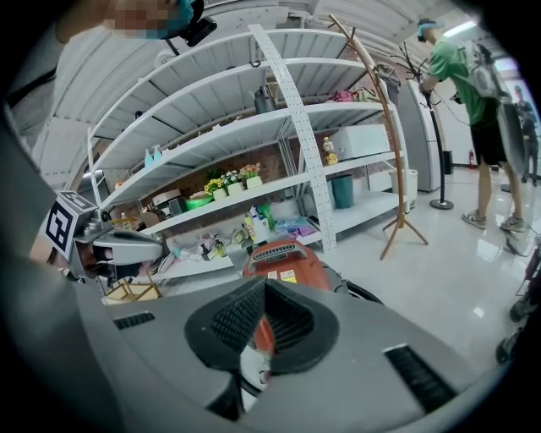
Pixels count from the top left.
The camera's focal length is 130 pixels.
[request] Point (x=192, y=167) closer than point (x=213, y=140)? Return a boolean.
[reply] False
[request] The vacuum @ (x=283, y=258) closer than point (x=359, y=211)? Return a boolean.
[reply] True
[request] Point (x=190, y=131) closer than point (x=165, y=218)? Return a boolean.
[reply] False
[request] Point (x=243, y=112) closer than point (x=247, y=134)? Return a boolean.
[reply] False
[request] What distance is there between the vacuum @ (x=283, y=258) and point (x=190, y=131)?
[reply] About 1567 millimetres
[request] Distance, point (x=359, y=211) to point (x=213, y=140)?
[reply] About 1259 millimetres
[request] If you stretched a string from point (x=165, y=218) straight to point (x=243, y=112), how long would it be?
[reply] About 1249 millimetres
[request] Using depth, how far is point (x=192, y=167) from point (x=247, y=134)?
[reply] About 738 millimetres
